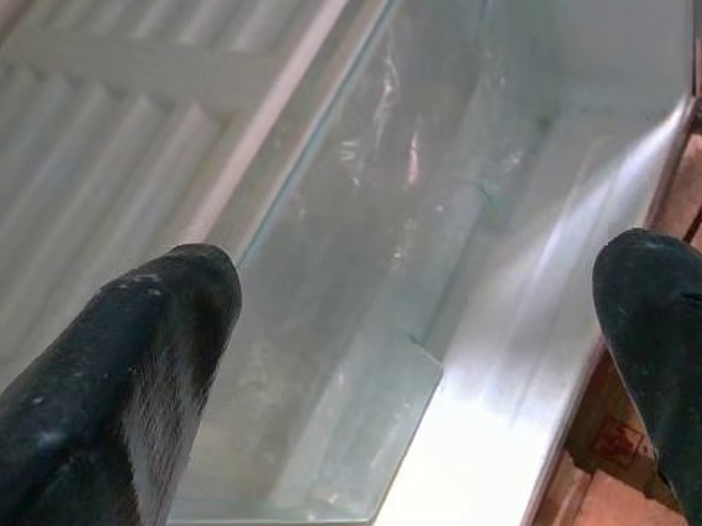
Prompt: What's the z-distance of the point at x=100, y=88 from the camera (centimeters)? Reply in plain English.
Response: The camera is separated from the point at x=100, y=88 by 28.5 cm.

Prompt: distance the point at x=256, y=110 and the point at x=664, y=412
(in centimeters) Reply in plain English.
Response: The point at x=256, y=110 and the point at x=664, y=412 are 18.7 cm apart.

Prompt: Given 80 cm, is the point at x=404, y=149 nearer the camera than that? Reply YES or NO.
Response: YES.

